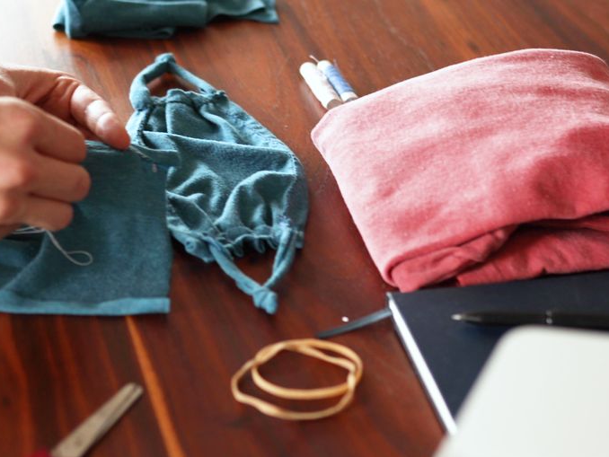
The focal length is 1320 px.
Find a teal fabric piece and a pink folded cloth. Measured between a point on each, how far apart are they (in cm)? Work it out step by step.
Teal fabric piece: at (223, 178), depth ≈ 88.1 cm
Pink folded cloth: at (516, 174), depth ≈ 79.5 cm
Offset across the image ≈ 18.0 cm
Depth offset = 88.1 − 79.5 = 8.6 cm
Total distance = √(offset across the image² + depth offset²) = √(18.0² + 8.6²) = 19.9 cm
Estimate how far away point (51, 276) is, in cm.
80.5
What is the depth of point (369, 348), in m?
0.783
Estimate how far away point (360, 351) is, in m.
0.781
